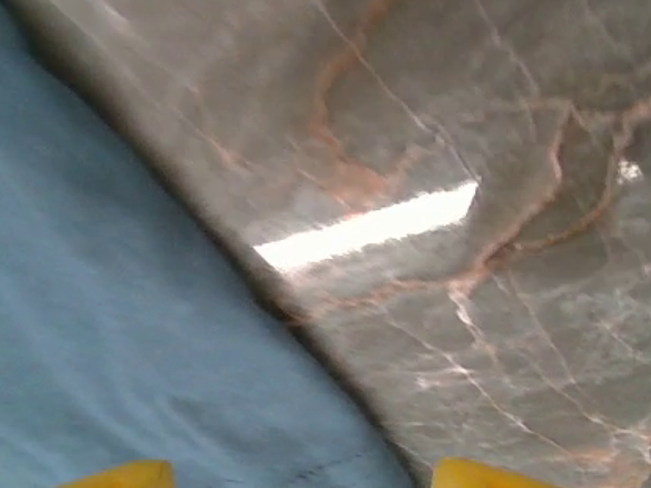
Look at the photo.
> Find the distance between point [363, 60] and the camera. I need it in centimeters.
About 9.6 cm from the camera.
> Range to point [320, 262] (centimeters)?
12.0 cm from the camera.
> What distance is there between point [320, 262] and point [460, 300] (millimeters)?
Straight line: 27 mm.
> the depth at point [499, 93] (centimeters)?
It's 9.4 cm away.
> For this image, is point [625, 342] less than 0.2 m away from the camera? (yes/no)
Yes.
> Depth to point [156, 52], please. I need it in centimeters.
Looks like 10.3 cm.
